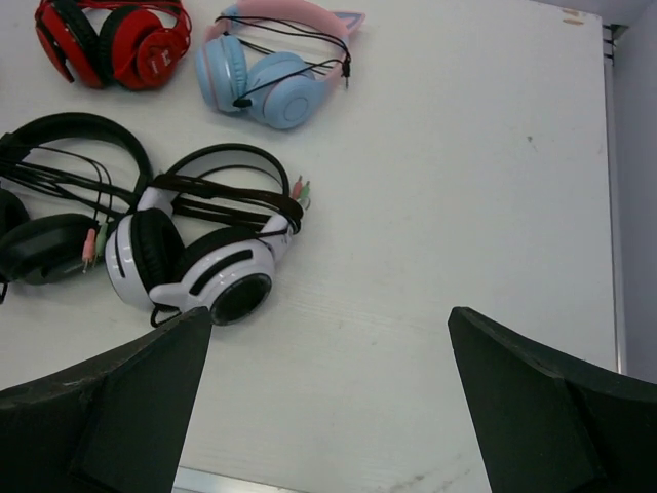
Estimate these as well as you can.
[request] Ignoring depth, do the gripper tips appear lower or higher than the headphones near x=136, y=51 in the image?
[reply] Lower
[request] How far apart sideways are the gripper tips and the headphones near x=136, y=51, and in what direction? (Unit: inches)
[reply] Left 8.3 in
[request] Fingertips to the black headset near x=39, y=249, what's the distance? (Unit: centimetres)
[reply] Around 33.7 cm
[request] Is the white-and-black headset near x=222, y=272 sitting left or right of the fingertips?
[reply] Left
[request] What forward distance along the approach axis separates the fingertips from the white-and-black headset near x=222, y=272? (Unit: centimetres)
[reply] Around 13.2 cm
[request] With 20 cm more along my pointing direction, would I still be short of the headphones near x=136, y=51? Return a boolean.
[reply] True
